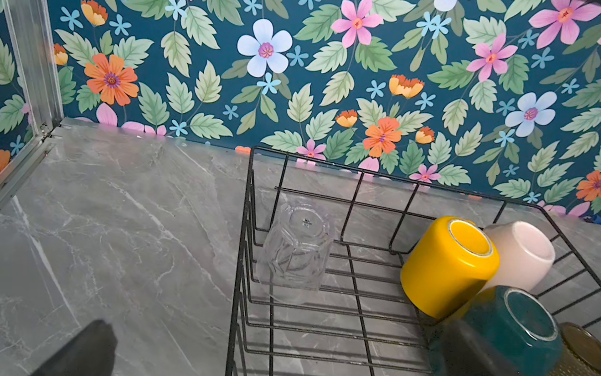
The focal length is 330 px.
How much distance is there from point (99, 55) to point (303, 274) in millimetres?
457

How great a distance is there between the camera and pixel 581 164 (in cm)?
71.2

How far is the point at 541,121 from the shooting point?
64.3 centimetres

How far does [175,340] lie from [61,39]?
46.1 centimetres

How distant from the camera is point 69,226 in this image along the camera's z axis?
0.412 metres

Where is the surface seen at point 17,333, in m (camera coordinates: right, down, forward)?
(-0.277, 0.131, 0.323)

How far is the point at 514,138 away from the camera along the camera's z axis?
0.664m

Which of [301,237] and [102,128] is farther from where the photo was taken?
[102,128]

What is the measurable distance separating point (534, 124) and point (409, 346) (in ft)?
1.544

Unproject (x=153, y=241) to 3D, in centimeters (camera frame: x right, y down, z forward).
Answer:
(-19.4, 6.3, 43.3)

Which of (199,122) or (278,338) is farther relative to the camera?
(199,122)

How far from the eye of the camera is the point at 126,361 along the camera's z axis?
336mm

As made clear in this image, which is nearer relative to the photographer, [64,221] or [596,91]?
[64,221]

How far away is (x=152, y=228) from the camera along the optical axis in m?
0.444

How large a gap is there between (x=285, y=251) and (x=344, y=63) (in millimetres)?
326

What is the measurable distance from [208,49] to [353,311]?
0.421 meters

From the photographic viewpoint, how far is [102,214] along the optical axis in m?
0.437

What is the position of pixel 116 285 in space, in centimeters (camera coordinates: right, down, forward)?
(-21.2, 10.3, 38.2)

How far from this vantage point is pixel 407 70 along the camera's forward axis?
1.841 ft

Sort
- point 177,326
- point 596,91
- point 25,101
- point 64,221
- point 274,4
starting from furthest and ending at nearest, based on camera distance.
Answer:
point 596,91 > point 25,101 > point 274,4 > point 64,221 > point 177,326

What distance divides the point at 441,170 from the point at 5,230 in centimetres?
72.0

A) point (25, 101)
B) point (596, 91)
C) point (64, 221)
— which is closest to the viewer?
point (64, 221)

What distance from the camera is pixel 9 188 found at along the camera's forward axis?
0.442m
